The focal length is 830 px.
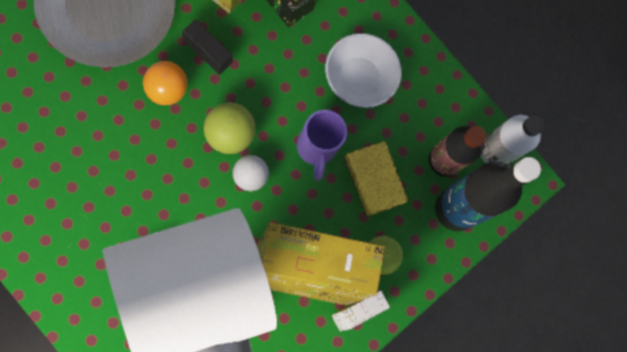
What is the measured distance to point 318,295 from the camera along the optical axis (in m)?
1.268

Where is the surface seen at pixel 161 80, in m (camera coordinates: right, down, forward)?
(-0.239, -0.149, 1.301)

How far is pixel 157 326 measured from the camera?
0.489m

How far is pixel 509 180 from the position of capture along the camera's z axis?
1.139 m

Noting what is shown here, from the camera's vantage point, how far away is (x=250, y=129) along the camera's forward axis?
1308mm

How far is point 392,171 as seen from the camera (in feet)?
4.478

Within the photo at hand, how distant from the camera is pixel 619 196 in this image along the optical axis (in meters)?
2.347

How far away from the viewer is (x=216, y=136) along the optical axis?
1.294m

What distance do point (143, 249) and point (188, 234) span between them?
0.095 ft

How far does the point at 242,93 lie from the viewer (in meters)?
1.383

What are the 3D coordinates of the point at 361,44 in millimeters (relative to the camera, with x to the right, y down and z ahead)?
(80, -222, 1413)

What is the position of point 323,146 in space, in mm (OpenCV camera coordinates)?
(15, -49, 1380)

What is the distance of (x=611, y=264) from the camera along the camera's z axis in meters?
2.299

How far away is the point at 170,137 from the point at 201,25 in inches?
7.49
